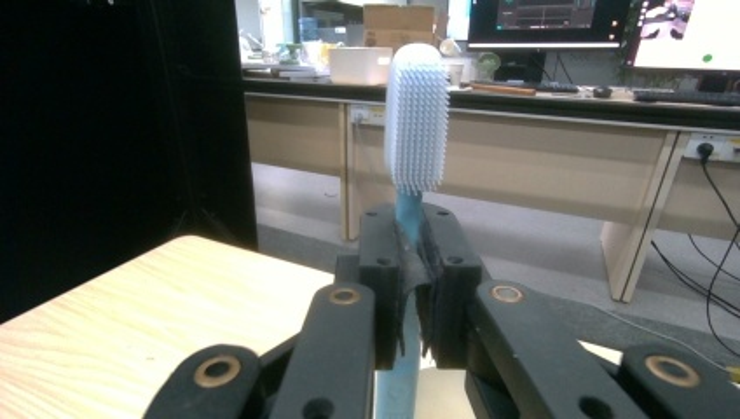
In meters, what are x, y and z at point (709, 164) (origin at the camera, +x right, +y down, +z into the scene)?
(1.003, -0.131, 1.111)

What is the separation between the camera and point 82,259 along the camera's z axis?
118.9 centimetres

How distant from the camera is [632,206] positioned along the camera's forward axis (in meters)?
1.268

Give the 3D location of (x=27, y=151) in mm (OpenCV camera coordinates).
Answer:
(-924, -157, 1017)

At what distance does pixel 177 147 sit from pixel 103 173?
23.2cm

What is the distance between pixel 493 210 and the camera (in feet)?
7.022

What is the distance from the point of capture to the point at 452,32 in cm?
178.6

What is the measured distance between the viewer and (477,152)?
1.406m

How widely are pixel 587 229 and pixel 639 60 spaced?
0.861 m

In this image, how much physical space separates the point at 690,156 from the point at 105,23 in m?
1.787

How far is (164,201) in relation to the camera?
4.547 ft

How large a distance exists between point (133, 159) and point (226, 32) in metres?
0.527

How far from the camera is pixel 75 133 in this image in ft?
3.638

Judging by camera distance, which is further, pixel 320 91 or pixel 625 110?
pixel 320 91

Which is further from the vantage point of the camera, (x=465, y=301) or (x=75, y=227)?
(x=75, y=227)

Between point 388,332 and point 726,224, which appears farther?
point 726,224

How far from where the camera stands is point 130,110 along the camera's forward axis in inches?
48.16

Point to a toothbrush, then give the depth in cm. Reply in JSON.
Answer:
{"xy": [416, 119], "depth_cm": 8.9}
